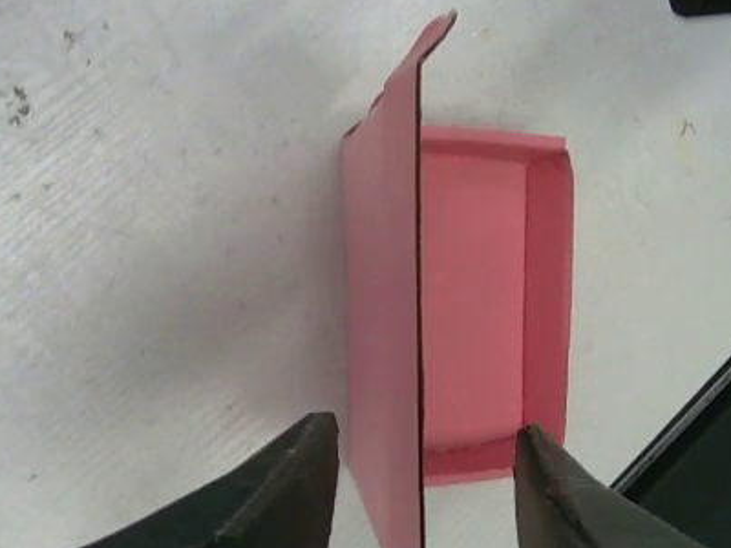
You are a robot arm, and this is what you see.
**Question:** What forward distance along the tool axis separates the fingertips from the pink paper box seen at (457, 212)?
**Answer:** Along the gripper's pointing direction, the pink paper box seen at (457, 212) lies ahead of the fingertips by 139 mm.

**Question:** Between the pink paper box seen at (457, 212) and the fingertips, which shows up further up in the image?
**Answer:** In the image, the pink paper box seen at (457, 212) appears further up.

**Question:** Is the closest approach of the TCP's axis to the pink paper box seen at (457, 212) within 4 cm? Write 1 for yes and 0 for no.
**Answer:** 0

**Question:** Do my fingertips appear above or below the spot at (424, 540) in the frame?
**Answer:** The fingertips appear above the spot at (424, 540) in the frame.

